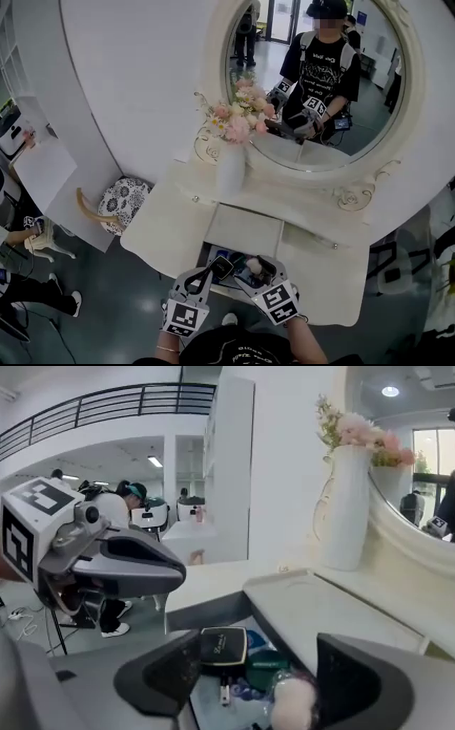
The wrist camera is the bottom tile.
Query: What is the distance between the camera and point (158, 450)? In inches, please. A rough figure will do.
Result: 134in
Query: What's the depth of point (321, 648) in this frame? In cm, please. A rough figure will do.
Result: 6cm
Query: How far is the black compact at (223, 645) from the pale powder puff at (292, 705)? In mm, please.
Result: 104mm
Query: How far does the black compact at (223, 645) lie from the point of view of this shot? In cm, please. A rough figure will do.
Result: 17cm
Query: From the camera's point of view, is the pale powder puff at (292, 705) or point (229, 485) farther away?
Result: Point (229, 485)
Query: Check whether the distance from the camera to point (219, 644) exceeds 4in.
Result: Yes
